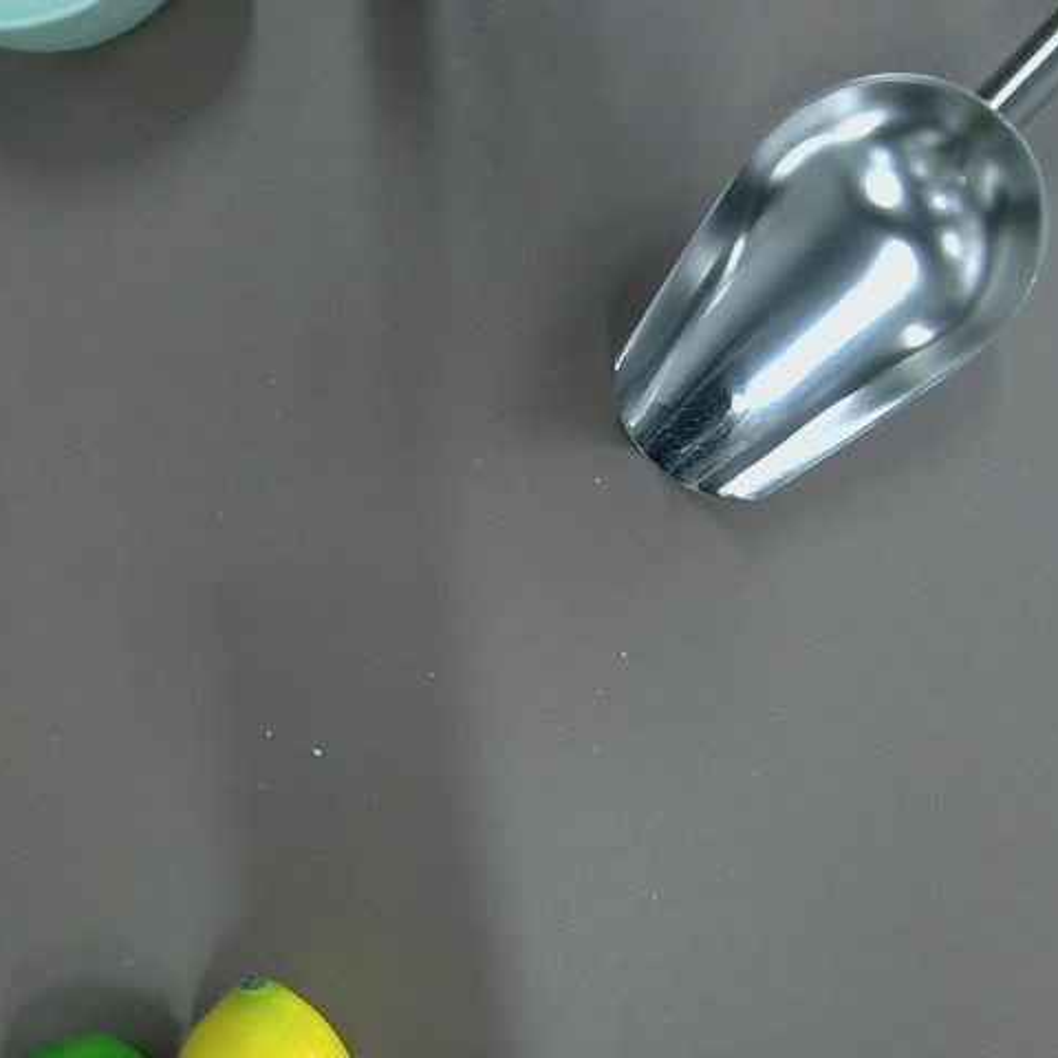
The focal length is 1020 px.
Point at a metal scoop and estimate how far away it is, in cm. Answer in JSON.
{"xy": [825, 289], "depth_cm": 34.0}
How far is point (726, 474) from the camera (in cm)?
34.9
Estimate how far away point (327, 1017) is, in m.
0.373
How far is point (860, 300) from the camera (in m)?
0.339
